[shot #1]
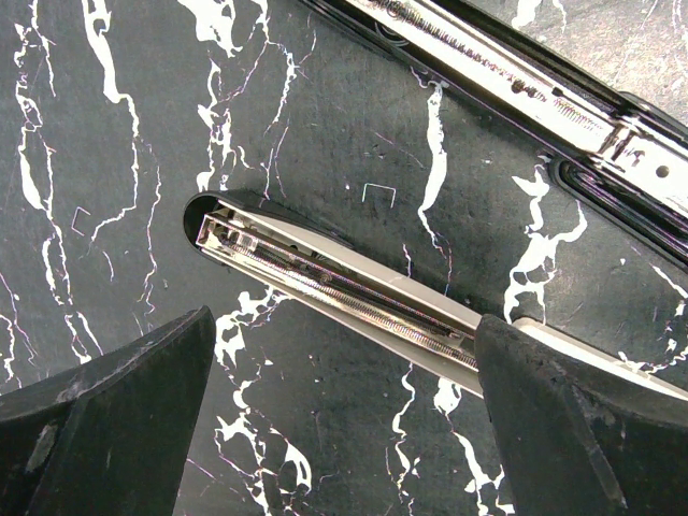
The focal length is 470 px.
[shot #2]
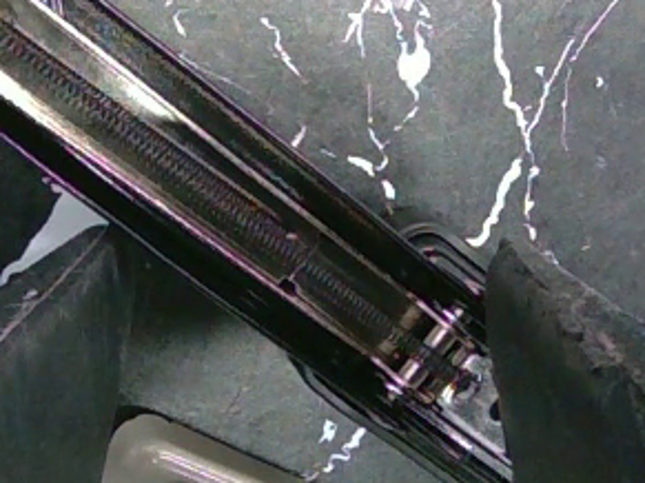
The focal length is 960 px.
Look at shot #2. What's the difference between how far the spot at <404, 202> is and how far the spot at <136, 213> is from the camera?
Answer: 4.2 centimeters
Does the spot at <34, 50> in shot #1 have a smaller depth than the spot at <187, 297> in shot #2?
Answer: no
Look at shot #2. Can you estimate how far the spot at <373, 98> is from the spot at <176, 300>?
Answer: 4.8 centimeters
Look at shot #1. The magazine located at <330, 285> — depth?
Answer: 18.3 centimeters
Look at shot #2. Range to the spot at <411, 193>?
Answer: 17.1 centimeters
